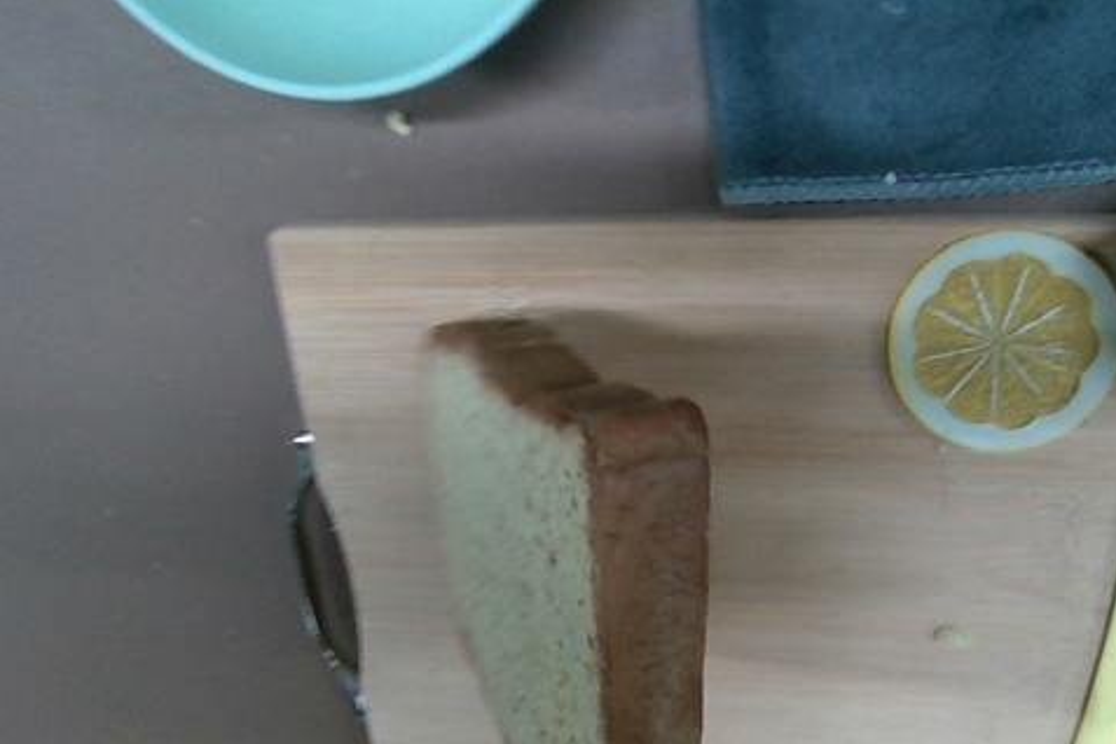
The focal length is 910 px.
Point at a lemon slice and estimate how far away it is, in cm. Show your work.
Position in the image: (1007, 331)
Endpoints: (1006, 232), (1006, 450)
Span in the image = 450 - 232 = 218 px
Actual span ≈ 5.7 cm
Distance from the camera = focal length * actual span / span in the image = 910 * 5.7 / 218 = 23.8 cm
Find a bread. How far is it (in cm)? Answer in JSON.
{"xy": [569, 473], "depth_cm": 15.1}
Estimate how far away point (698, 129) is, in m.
0.24
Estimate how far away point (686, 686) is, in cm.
15.2
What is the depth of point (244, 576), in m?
0.32
